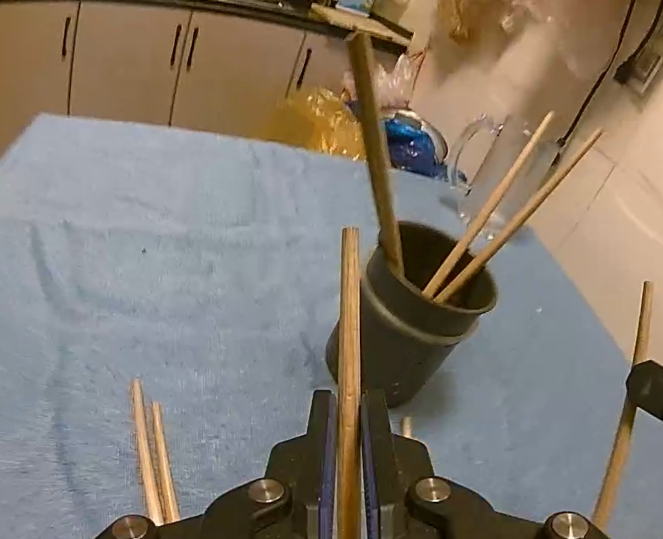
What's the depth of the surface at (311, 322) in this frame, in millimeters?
328 mm.
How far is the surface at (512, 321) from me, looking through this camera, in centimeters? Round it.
42 cm.
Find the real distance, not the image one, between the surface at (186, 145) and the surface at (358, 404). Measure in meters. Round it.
0.45 m.
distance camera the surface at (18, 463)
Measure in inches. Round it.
7 in.
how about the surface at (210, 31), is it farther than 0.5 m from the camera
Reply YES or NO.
YES.
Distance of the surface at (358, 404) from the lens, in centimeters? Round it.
11 cm.
